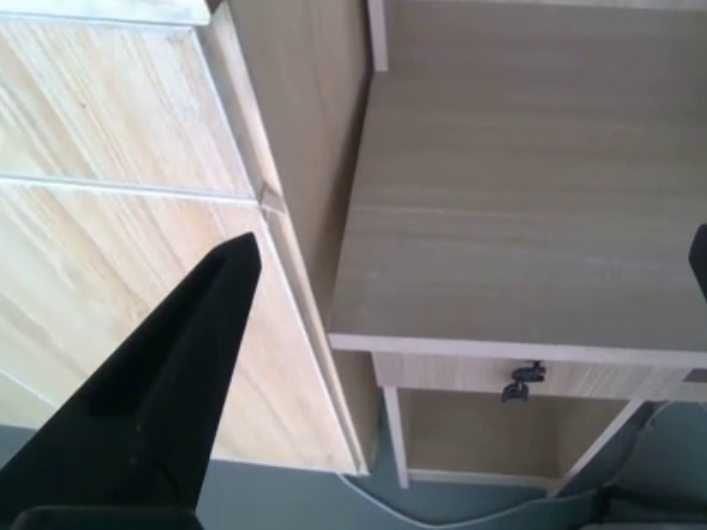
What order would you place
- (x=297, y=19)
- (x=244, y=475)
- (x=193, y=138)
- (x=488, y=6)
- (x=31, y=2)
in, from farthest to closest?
(x=244, y=475) > (x=488, y=6) > (x=297, y=19) > (x=193, y=138) > (x=31, y=2)

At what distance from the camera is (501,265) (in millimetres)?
474

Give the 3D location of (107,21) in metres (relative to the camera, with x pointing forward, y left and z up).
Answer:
(0.295, 0.120, 0.119)

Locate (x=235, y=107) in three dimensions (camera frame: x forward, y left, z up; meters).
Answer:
(0.340, 0.067, 0.091)

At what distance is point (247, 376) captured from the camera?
2.233ft

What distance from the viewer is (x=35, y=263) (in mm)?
529

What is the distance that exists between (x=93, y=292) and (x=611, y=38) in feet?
2.034

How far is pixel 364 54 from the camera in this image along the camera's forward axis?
0.606 m

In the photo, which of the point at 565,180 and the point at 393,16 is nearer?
the point at 565,180

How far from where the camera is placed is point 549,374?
506mm

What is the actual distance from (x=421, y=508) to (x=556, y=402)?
1.034ft

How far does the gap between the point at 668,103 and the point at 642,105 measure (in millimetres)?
29

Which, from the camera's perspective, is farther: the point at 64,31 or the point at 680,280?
the point at 680,280

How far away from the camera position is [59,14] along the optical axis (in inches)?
11.76

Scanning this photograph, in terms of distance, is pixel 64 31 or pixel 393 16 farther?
pixel 393 16

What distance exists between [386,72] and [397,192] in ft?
0.572

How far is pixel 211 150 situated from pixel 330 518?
865 mm

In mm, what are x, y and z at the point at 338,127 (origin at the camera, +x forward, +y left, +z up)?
(541, 14, 128)

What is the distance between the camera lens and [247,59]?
32.5cm

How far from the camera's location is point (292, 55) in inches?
15.74

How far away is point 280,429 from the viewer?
84.7 centimetres

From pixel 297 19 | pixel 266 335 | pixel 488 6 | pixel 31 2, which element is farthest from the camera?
pixel 488 6

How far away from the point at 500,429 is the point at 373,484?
26.5cm
